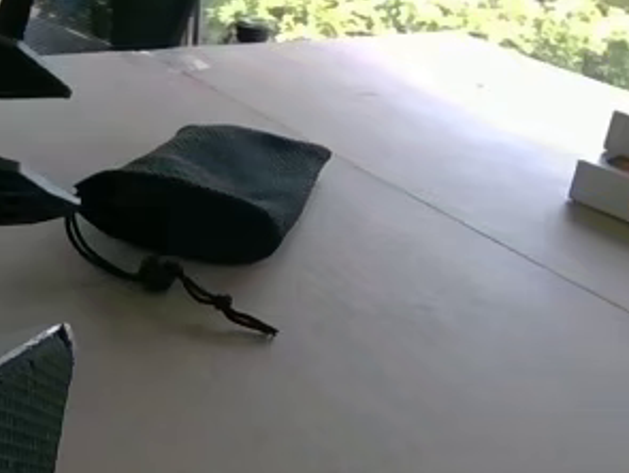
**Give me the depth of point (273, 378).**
32 cm

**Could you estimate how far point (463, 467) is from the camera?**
28 cm

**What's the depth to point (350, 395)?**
31 cm

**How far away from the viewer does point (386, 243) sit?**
45 cm

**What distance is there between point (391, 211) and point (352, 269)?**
8 cm

